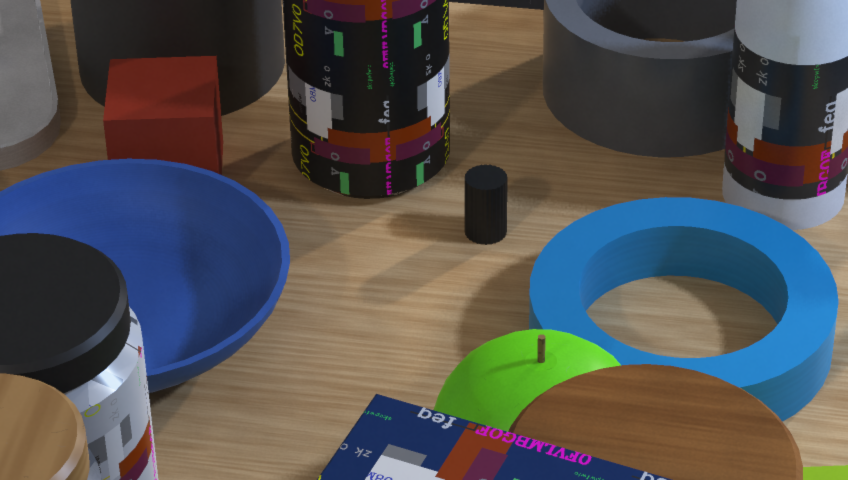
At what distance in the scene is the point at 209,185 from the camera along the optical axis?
923mm

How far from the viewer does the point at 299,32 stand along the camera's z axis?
0.919 meters

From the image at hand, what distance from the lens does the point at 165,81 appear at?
3.124 ft

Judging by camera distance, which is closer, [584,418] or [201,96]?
[584,418]

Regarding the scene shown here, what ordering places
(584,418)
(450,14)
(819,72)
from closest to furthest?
(584,418) → (819,72) → (450,14)

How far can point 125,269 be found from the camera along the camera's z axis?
0.921 meters

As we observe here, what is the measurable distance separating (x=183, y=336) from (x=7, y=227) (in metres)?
0.085

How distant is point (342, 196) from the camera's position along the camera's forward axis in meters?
0.962

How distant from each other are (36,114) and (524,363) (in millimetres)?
312

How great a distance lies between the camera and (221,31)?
983mm

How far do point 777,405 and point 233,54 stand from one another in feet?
0.934

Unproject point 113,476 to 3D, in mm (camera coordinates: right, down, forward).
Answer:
(-94, 72, 727)

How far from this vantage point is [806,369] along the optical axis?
33.37 inches

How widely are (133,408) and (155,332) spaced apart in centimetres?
16.8

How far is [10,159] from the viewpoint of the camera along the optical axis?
0.978 metres

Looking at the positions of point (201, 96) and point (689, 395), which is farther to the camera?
point (201, 96)

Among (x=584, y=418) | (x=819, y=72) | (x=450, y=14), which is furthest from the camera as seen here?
(x=450, y=14)

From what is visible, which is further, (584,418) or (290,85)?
(290,85)

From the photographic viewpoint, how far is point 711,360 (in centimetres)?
84.4

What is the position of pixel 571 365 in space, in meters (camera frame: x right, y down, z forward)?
(0.048, 0.041, 0.779)

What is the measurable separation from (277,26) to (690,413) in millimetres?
414

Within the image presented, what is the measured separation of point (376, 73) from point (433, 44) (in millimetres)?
26

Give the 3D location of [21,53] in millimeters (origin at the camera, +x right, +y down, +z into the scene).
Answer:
(-174, -81, 1041)
